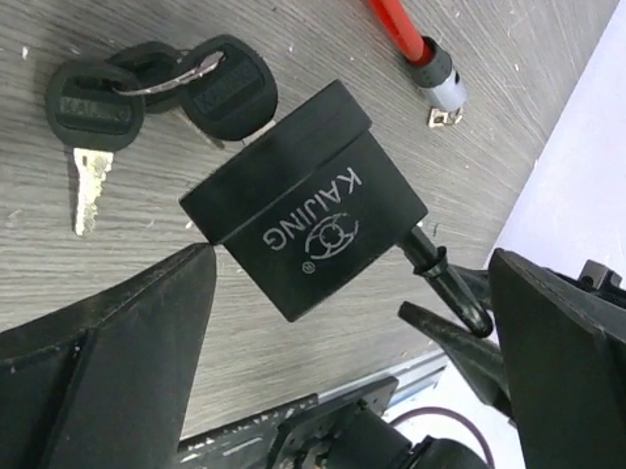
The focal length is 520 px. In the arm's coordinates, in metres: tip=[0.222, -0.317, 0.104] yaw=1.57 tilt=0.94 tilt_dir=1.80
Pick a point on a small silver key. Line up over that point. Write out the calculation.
Small silver key: at (93, 164)
Spot straight below the gripper: (161, 151)
Offset right in the picture ≈ -0.025 m
Offset up in the picture ≈ 0.010 m (measured in the arm's xy plane; from this camera angle, the point appears below the landing spot)
Picture right, in the arm's axes = (cos(yaw), sin(yaw)) = (cos(1.57), sin(1.57)) = (0.001, 1.000)
Picture up, in the arm's axes = (-sin(yaw), cos(yaw)) = (-1.000, 0.001)
Move = offset right × picture right + offset up × picture up = -0.025 × (0.001, 1.000) + 0.010 × (-1.000, 0.001) = (-0.010, -0.025) m
Target = tip + move = (0.222, -0.317) + (-0.010, -0.025) = (0.212, -0.342) m
Distance to move = √((-0.010)² + (-0.025)²) = 0.027 m
Lined up before the move (within 0.02 m)? 0.027 ≥ 0.02, so no
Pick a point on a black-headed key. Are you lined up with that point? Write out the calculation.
Black-headed key: at (231, 104)
Spot straight below the gripper: (161, 151)
Offset right in the picture ≈ -0.005 m (measured in the arm's xy plane; from this camera angle, the point appears right of the landing spot)
Offset up in the picture ≈ 0.041 m
Picture right, in the arm's axes = (cos(yaw), sin(yaw)) = (cos(1.57), sin(1.57)) = (0.001, 1.000)
Picture up, in the arm's axes = (-sin(yaw), cos(yaw)) = (-1.000, 0.001)
Move = offset right × picture right + offset up × picture up = -0.005 × (0.001, 1.000) + 0.041 × (-1.000, 0.001) = (-0.041, -0.005) m
Target = tip + move = (0.222, -0.317) + (-0.041, -0.005) = (0.181, -0.322) m
Distance to move = √((-0.041)² + (-0.005)²) = 0.041 m
Lined up (within 0.02 m)? 0.041 ≥ 0.02, so no
